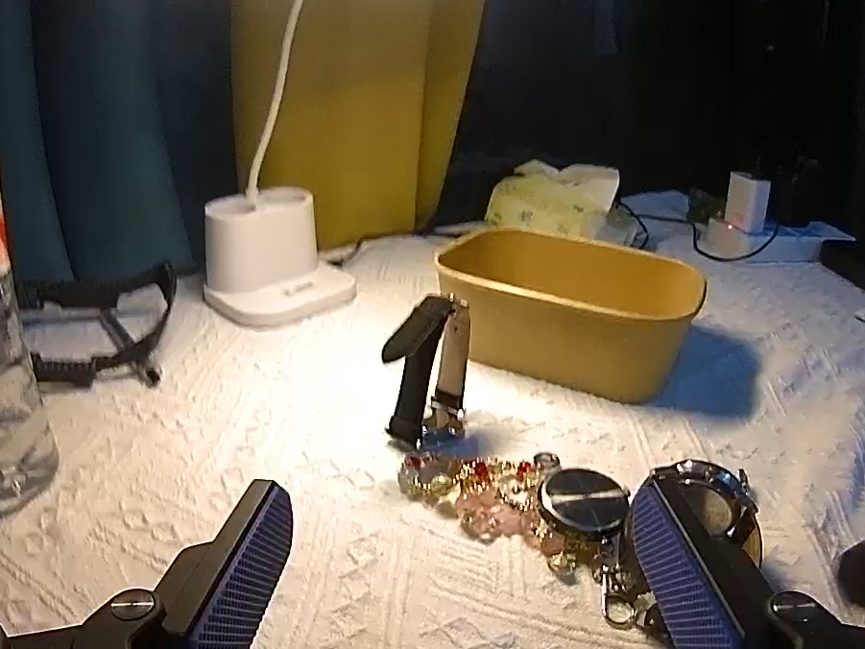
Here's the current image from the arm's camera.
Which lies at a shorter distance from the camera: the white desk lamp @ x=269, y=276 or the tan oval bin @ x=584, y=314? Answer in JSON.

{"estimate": "tan oval bin"}

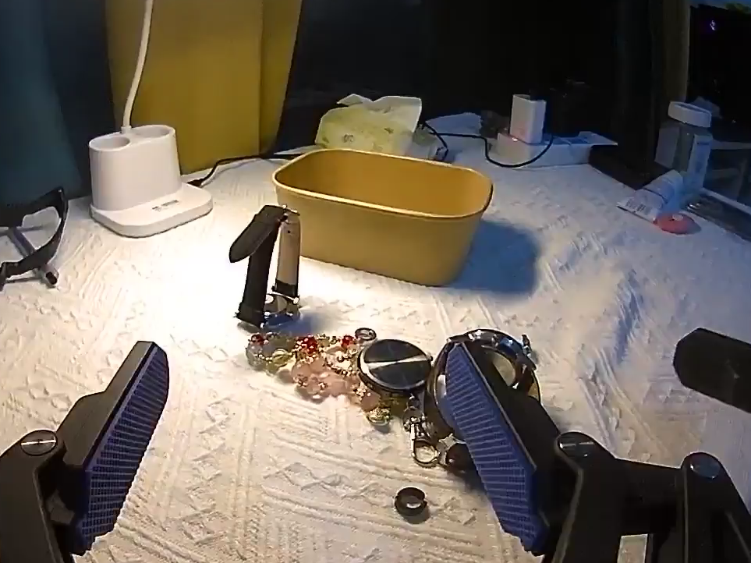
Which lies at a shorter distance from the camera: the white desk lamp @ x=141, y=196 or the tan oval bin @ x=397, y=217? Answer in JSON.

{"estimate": "tan oval bin"}

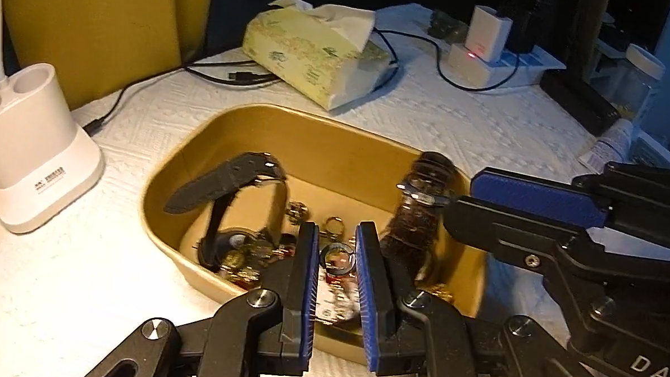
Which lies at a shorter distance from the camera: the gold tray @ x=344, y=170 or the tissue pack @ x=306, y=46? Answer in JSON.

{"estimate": "gold tray"}

